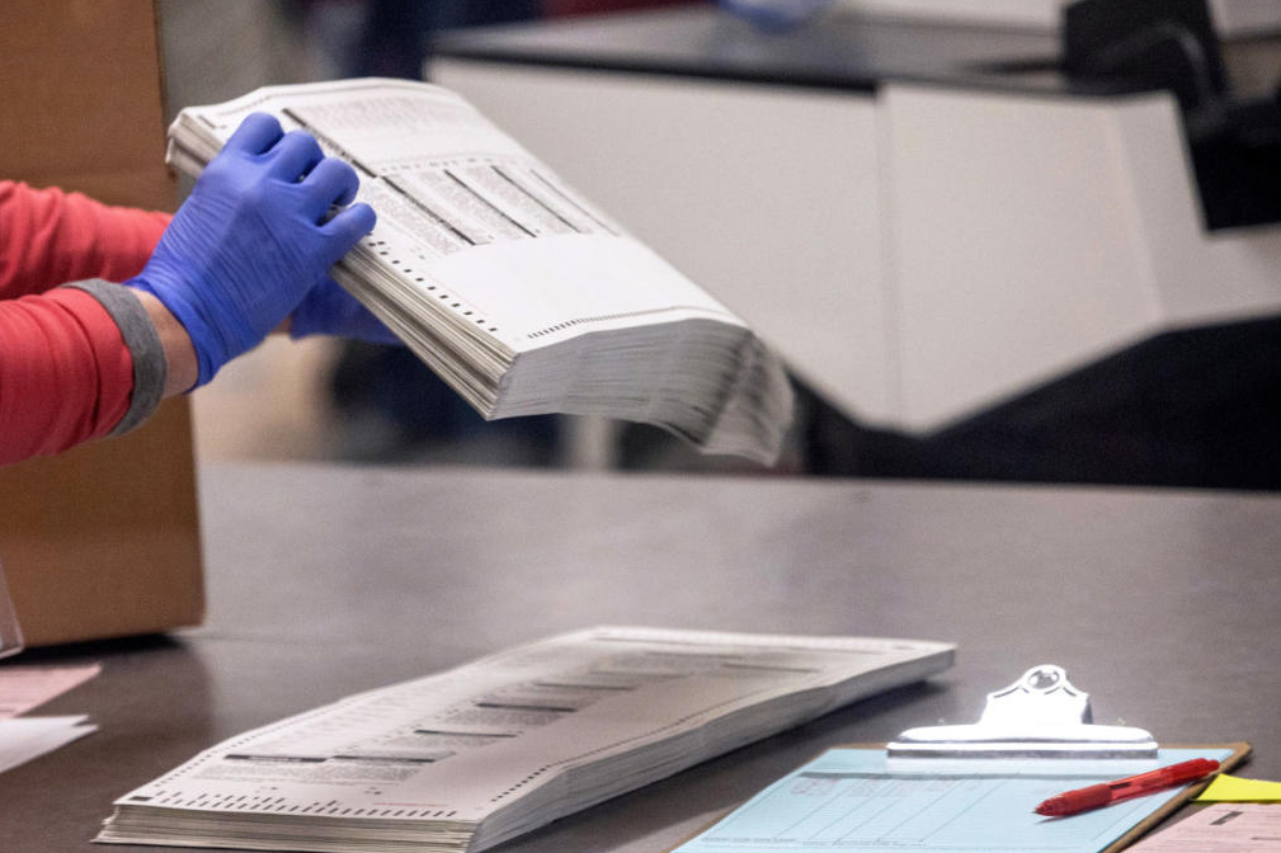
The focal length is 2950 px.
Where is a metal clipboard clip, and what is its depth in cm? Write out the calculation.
Position in the image: (1028, 726)
Opposite edges: (888, 745), (1149, 733)
Apparent span = sqrt((1149 - 888)**2 + (745 - 733)**2) = 261 px
True span ~ 15.0 cm
Depth = focal length * true span / apparent span = 2950 * 15.0 / 261 = 169.5 cm
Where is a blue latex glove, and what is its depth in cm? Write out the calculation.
Position in the image: (253, 239)
Opposite edges: (187, 333), (320, 147)
Apparent span = sqrt((320 - 187)**2 + (333 - 147)**2) = 229 px
True span ~ 13.3 cm
Depth = focal length * true span / apparent span = 2950 * 13.3 / 229 = 171.3 cm
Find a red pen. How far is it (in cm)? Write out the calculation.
Position in the image: (1125, 788)
Opposite edges: (1035, 810), (1220, 763)
Apparent span = sqrt((1220 - 1035)**2 + (810 - 763)**2) = 191 px
True span ~ 10.4 cm
Depth = focal length * true span / apparent span = 2950 * 10.4 / 191 = 160.6 cm
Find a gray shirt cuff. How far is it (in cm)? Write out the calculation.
Position in the image: (139, 347)
Opposite edges: (114, 282), (151, 416)
Apparent span = sqrt((151 - 114)**2 + (416 - 282)**2) = 139 px
True span ~ 7.9 cm
Depth = focal length * true span / apparent span = 2950 * 7.9 / 139 = 167.7 cm
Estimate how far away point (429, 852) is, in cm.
159.9
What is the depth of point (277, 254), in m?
1.72
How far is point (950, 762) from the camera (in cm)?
168.6
